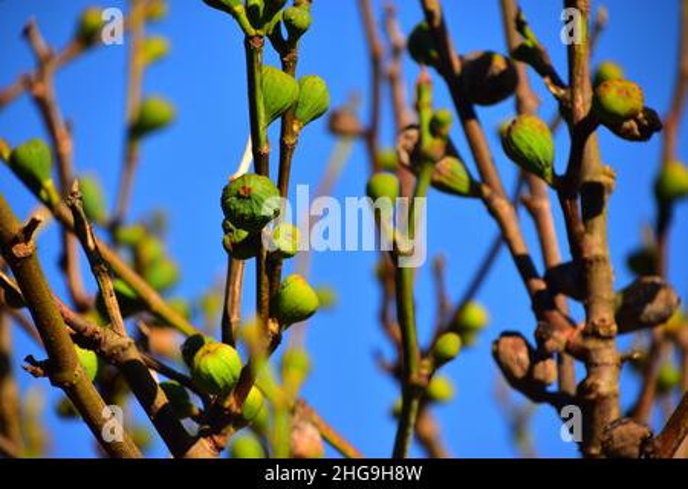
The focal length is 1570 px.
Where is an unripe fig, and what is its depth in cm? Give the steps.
Location: (529, 145)
Endpoints: (514, 119), (552, 182)
Span in pixels = sqrt((552 - 514)^2 + (182 - 119)^2) = 74 px
Actual span: about 3.8 cm
Distance = focal length * actual span / span in pixels = 1570 * 3.8 / 74 = 80.6 cm
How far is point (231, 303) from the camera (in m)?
0.734
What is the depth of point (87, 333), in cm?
69.3
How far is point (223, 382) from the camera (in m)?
0.700
